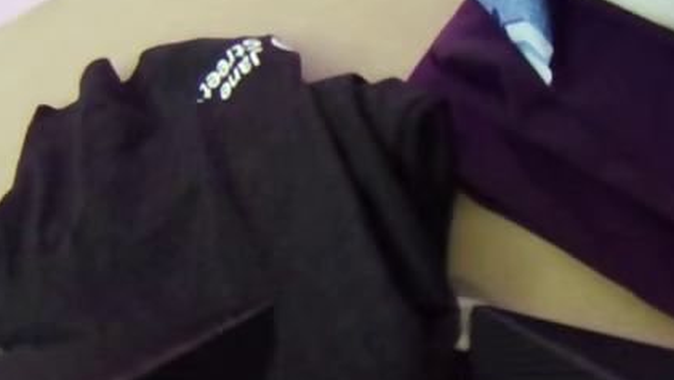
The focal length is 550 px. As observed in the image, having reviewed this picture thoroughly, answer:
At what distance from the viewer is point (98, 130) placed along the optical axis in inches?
9.82

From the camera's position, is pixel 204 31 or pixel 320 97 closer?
pixel 320 97

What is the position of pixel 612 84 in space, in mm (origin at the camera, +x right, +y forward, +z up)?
(75, 136, 29)

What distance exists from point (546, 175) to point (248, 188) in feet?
0.351

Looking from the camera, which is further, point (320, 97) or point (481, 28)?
point (320, 97)

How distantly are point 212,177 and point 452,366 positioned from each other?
11.6 cm

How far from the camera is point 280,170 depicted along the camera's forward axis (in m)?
0.198

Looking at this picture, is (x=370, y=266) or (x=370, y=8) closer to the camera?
(x=370, y=266)

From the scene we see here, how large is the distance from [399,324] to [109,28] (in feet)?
0.881

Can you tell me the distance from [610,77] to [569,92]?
0.046 feet

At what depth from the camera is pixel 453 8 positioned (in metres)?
0.240

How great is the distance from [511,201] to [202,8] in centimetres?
20.8

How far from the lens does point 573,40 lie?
0.473 ft

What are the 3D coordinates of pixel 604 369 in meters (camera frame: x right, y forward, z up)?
(0.030, 0.056, -0.021)

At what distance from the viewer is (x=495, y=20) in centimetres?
16.3

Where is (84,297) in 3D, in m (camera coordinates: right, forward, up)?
(-0.107, 0.212, -0.045)

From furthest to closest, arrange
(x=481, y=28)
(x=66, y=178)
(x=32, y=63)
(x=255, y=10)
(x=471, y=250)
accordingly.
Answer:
(x=32, y=63)
(x=255, y=10)
(x=66, y=178)
(x=471, y=250)
(x=481, y=28)

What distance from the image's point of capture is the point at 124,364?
0.059m

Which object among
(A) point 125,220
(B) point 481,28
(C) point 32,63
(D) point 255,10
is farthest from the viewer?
(C) point 32,63

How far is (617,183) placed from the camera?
0.145 m

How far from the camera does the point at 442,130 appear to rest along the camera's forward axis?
0.181 m

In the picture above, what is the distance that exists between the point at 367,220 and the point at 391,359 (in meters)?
0.044

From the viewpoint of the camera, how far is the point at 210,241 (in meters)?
0.203
